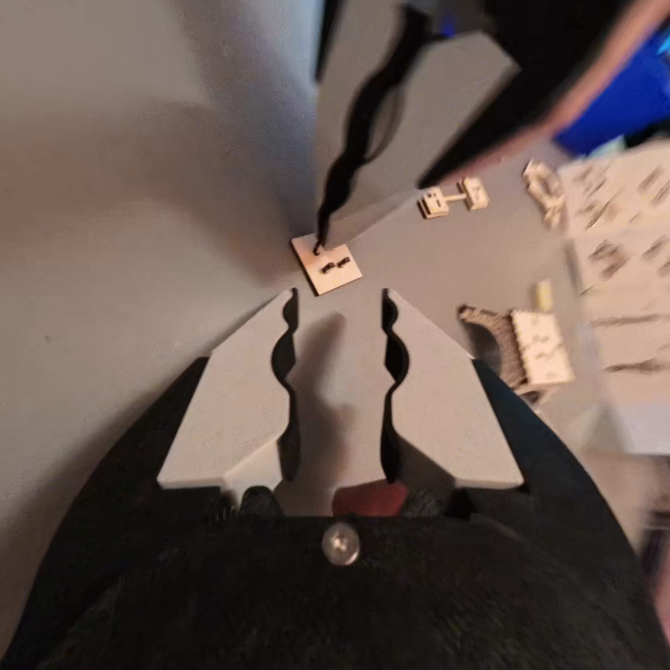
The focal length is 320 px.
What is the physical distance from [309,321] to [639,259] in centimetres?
34.6

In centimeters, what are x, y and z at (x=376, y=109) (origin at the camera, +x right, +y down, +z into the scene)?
(1.6, -8.8, 12.1)

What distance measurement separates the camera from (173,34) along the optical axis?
0.16 metres

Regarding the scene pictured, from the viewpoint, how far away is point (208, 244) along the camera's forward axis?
5.66 inches

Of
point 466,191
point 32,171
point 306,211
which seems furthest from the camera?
point 466,191

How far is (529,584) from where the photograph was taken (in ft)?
0.15

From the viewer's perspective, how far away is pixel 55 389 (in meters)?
0.11

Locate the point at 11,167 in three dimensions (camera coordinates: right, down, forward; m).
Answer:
(-0.116, -0.060, 0.114)

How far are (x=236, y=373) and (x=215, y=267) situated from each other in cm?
7.4

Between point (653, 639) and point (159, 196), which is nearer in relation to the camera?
point (653, 639)

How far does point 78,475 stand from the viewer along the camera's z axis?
107 mm

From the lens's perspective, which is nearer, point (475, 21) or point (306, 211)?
point (475, 21)

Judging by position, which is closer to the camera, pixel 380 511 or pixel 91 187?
pixel 380 511

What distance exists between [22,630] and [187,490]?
0.080 feet

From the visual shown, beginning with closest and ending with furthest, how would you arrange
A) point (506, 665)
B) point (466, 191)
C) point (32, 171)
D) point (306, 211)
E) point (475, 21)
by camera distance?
1. point (506, 665)
2. point (475, 21)
3. point (32, 171)
4. point (306, 211)
5. point (466, 191)

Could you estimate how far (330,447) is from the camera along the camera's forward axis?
15.1 centimetres

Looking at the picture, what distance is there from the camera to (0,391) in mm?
102

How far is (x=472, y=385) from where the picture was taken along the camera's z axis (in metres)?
0.08

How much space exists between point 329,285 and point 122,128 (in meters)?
0.11

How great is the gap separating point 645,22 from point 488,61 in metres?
0.06

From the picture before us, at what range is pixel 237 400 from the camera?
80mm

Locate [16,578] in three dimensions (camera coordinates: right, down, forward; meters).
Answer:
(-0.091, 0.069, 0.096)
